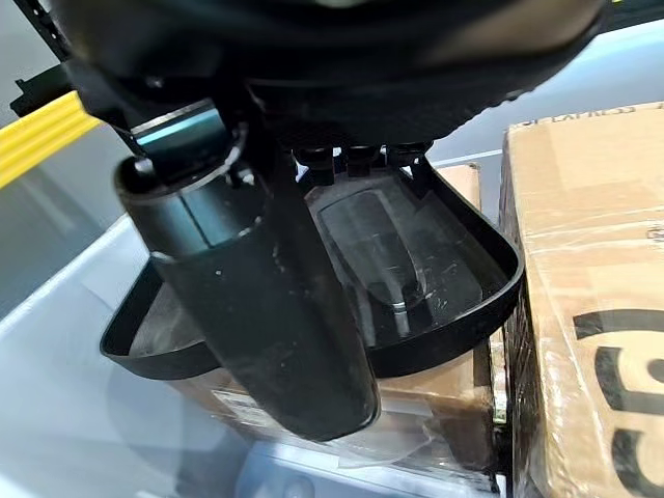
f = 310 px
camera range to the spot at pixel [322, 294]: 6.8cm
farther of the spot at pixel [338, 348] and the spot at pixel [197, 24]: The spot at pixel [338, 348]
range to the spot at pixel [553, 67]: 5.0cm
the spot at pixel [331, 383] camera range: 7.7cm
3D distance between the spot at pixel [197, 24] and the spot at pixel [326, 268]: 4.8cm
